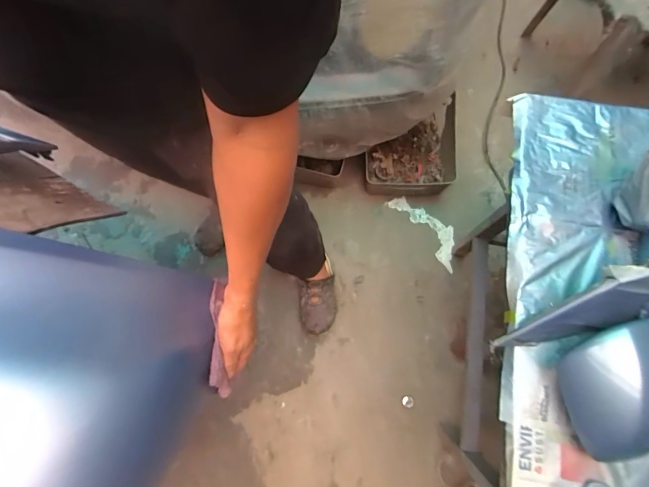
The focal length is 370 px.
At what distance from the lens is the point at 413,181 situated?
3.932ft

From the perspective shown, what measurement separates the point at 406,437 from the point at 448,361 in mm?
239

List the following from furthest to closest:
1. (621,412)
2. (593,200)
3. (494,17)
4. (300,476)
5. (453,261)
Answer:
(494,17) → (453,261) → (300,476) → (593,200) → (621,412)

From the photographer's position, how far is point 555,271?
56.7 centimetres

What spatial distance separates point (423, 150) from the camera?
1.26 metres

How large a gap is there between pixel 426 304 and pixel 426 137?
1.860ft

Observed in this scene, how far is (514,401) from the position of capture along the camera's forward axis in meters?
0.53

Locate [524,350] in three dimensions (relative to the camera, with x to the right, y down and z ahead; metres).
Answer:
(0.291, 0.154, 0.542)

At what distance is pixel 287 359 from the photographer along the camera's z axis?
3.689 feet

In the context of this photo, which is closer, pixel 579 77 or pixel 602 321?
pixel 602 321

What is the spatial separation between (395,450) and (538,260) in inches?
28.24

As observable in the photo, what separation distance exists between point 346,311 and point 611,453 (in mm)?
747

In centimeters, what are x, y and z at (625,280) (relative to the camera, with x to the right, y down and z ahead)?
(35.7, 4.4, 44.0)

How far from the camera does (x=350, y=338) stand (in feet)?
3.70

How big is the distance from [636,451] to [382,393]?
67.4cm

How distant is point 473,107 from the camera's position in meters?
1.32

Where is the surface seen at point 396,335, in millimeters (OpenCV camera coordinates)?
(219, 276, 1130)

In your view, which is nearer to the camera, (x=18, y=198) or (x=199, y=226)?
(x=18, y=198)

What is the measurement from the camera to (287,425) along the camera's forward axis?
1065 mm

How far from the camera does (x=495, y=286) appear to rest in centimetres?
112.7

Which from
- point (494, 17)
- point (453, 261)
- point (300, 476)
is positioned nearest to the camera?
point (300, 476)

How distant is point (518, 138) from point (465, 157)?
0.71 m

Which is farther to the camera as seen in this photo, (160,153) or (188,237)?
(188,237)
